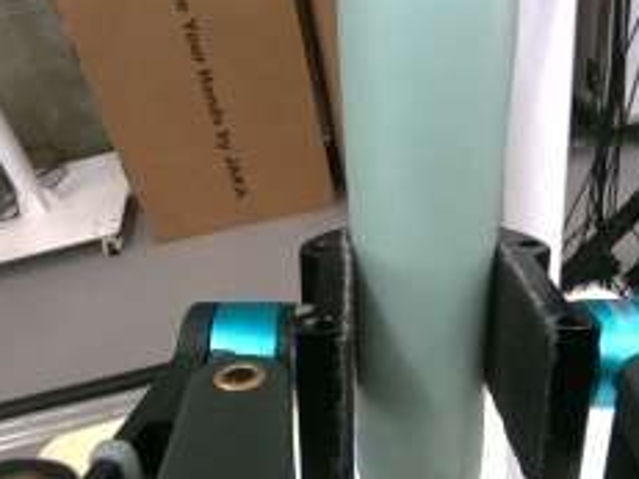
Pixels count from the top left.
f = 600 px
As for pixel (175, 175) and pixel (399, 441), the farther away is pixel (175, 175).
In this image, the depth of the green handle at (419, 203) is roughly 0.1 meters.
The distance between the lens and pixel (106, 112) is 1.8 meters.
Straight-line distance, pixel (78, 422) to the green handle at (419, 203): 1.6 meters.
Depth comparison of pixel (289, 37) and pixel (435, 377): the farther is pixel (289, 37).
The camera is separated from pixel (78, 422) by 1.5 meters.
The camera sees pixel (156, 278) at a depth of 1.9 meters.
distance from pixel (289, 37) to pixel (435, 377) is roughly 1.7 meters
